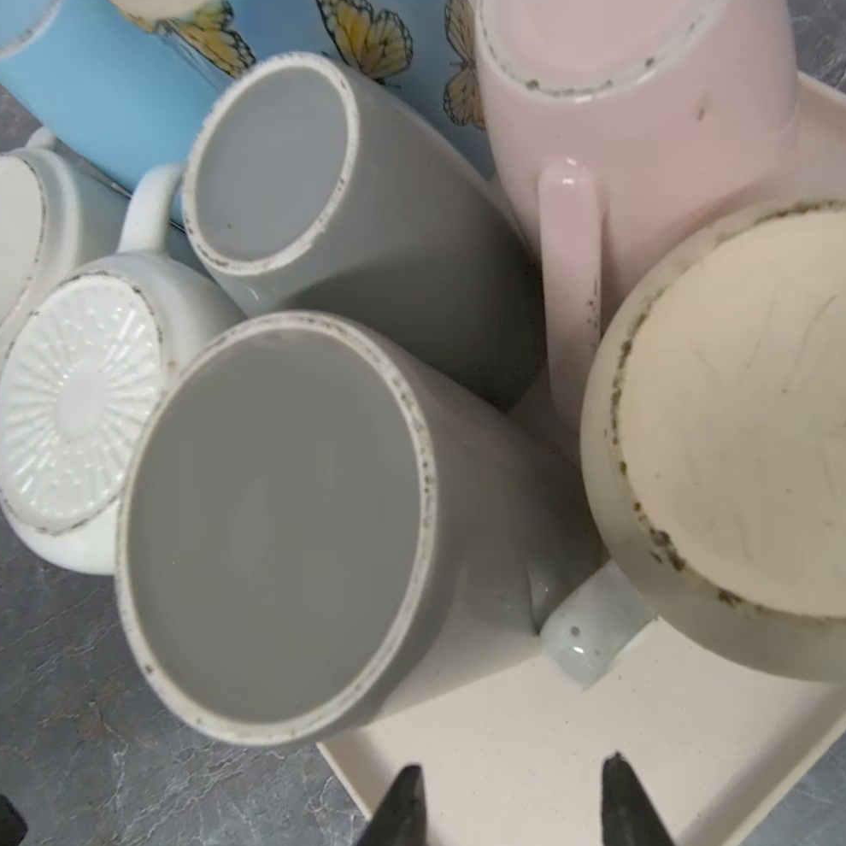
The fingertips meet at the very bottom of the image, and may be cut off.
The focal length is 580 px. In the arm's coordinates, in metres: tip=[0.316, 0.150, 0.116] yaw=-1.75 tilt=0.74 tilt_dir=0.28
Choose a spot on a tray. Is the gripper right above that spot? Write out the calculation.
Tray: pixel (696, 741)
Spot straight below the gripper: (627, 700)
Error right in the image ≈ 0.020 m
Error up in the image ≈ -0.010 m
Image right, in the arm's axes = (cos(yaw), sin(yaw)) = (cos(-1.75), sin(-1.75)) = (-0.178, -0.984)
Image up, in the arm's axes = (-sin(yaw), cos(yaw)) = (0.984, -0.178)
Move = error right × image right + error up × image up = 0.020 × (-0.178, -0.984) + (-0.010) × (0.984, -0.178) = (-0.013, -0.018) m
Target = tip + move = (0.316, 0.150) + (-0.013, -0.018) = (0.303, 0.132) m
Distance to move = √((-0.013)² + (-0.018)²) = 0.022 m
Lined up (within 0.02 m)? 0.022 ≥ 0.02, so no
